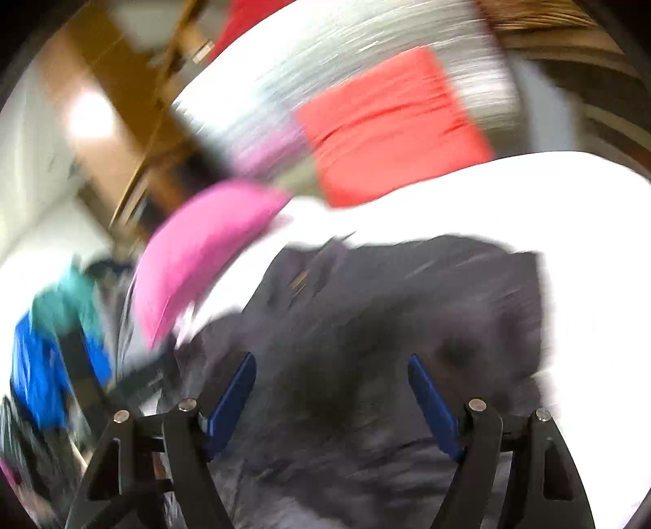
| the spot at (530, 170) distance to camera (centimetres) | 27.6 |
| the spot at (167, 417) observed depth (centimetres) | 6.1 |
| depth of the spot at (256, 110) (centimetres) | 59.7 |
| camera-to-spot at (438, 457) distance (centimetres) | 11.0 |
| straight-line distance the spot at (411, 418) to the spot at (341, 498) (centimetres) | 7.3 |
